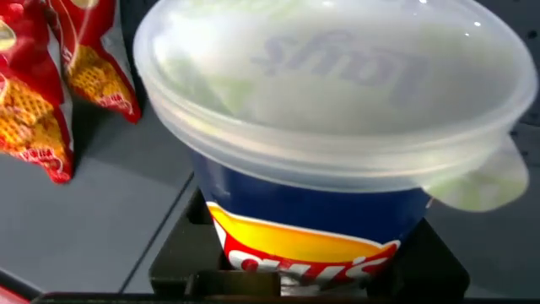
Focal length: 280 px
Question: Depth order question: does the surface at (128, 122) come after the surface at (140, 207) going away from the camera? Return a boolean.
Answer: True

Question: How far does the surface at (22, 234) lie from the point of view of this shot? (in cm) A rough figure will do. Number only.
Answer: 27

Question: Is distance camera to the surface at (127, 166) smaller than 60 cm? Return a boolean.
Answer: True

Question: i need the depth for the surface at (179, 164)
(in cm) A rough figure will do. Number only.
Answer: 32

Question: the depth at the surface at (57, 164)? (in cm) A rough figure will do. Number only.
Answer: 30

